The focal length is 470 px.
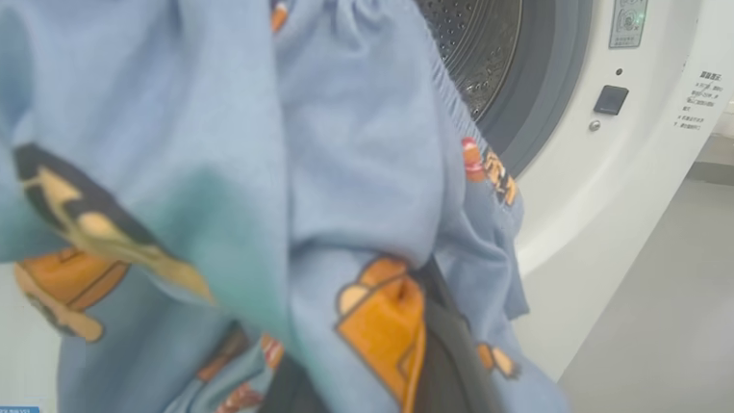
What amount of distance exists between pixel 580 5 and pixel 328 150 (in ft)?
0.965

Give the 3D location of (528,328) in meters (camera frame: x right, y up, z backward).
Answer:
(0.157, -0.120, -0.458)

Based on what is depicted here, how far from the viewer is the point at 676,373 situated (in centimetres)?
75.6

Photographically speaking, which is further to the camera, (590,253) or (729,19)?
(590,253)

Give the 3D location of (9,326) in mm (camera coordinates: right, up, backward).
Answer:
(-260, -88, -352)

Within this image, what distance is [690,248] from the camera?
1087mm

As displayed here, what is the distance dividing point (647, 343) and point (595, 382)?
16.9 cm

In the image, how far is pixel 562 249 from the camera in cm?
39.8

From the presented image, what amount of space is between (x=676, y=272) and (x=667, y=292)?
0.096 meters

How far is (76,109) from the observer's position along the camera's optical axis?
0.065 metres

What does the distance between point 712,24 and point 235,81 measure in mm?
357

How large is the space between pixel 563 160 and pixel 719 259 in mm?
987

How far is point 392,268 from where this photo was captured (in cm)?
7.2

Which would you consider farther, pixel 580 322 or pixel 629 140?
pixel 580 322

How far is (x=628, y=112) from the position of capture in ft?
1.140

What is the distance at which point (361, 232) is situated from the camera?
0.226ft

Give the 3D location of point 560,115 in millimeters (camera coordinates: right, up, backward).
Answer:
(143, 67, -340)

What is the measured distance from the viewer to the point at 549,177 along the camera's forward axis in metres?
0.376

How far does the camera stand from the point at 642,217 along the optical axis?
39.1 cm

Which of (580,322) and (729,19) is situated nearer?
(729,19)

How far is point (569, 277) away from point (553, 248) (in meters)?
0.044
